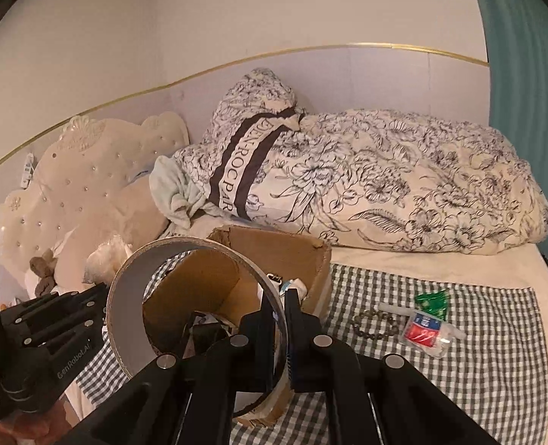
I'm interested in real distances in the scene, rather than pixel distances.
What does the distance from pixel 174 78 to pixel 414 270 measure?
189.7 cm

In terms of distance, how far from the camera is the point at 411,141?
597mm

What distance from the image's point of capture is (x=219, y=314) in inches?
17.61

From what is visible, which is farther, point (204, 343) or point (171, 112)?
point (171, 112)

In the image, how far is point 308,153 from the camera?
59.0cm

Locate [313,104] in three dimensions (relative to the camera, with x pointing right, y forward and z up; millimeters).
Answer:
(207, 1136, 635)

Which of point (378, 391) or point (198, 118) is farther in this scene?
point (198, 118)

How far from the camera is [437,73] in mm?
729

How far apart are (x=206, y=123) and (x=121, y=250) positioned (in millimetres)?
1594

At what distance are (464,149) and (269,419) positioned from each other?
813 mm

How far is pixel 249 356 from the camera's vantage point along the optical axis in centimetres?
7.3

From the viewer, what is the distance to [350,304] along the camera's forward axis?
0.42 metres

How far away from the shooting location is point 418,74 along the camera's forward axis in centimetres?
78.3

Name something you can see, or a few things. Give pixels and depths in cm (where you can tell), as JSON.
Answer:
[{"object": "bead bracelet", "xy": [374, 323]}, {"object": "small green packet", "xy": [433, 300], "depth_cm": 34.5}, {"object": "wide grey tape roll", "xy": [135, 283]}, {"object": "box", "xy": [279, 253], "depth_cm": 42.4}]

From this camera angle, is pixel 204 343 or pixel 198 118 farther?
pixel 198 118

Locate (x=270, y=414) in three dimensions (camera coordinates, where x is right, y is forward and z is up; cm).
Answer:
(-0.6, 20.1, -21.7)

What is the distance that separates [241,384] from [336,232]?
19.59 inches

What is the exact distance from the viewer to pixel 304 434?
0.751ft
